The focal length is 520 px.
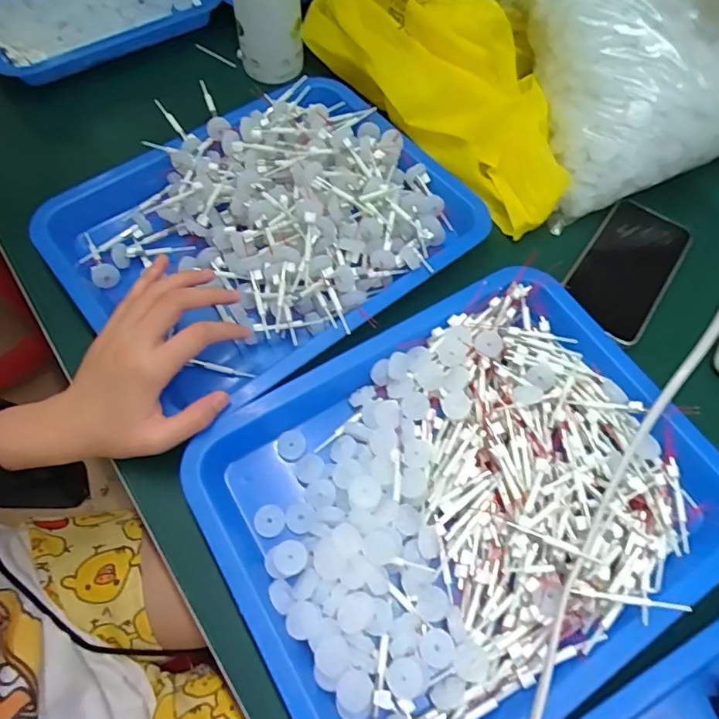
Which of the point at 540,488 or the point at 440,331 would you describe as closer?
the point at 540,488

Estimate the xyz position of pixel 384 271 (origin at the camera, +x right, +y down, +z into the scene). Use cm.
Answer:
(2.1, -7.3, 43.8)

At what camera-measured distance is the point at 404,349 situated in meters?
0.410

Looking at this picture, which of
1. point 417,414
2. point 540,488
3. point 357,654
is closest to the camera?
point 357,654

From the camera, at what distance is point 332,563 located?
0.338 metres

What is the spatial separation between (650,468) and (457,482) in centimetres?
14.0

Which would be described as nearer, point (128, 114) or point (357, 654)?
point (357, 654)

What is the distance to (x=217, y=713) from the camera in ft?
1.583

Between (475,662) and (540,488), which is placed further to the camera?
(540,488)

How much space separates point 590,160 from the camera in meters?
0.479

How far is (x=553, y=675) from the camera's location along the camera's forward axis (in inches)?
12.18

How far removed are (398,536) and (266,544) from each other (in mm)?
91

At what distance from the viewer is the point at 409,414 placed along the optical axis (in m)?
0.393

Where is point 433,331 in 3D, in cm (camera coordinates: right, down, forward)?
(5.9, -2.2, 41.7)

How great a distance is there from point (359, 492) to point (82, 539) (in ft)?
1.066

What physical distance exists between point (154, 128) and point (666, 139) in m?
0.497

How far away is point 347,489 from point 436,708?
0.459 feet

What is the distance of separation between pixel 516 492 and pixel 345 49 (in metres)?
0.447

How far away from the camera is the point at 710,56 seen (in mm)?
449

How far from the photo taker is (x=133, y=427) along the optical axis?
1.136 feet

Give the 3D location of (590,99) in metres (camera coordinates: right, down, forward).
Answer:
(0.205, -0.231, 0.465)

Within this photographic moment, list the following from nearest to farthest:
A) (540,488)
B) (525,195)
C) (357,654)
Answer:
1. (357,654)
2. (540,488)
3. (525,195)

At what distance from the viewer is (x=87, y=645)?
47.2 cm
